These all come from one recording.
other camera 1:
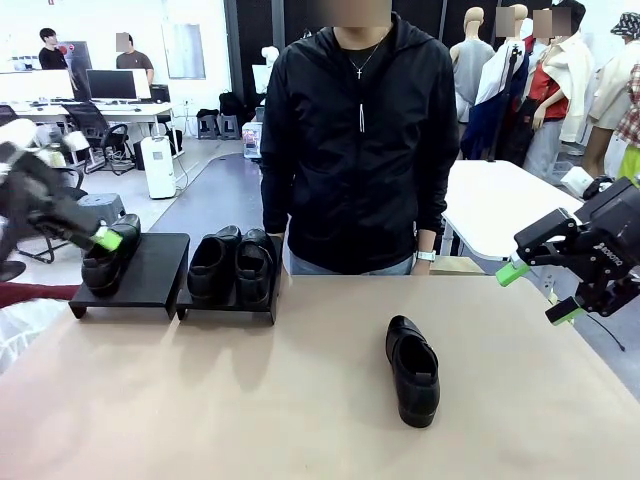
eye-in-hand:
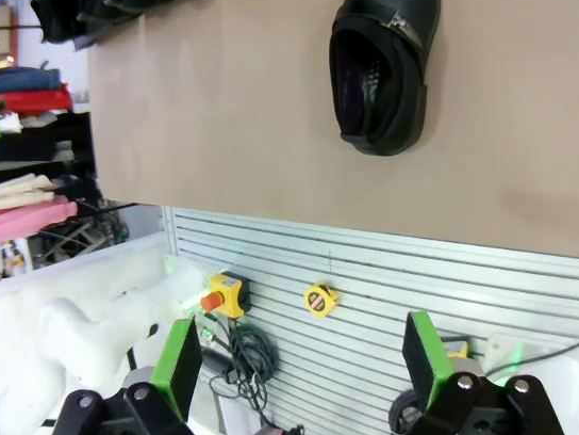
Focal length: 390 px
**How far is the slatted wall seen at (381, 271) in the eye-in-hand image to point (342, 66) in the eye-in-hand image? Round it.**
15 inches

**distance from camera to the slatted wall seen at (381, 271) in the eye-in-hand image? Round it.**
25 inches

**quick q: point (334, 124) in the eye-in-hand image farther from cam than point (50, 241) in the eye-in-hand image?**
No

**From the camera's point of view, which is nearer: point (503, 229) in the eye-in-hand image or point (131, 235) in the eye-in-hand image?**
Point (503, 229) in the eye-in-hand image

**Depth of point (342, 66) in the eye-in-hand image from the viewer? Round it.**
13 inches

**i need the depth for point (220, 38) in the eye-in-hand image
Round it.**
21 inches

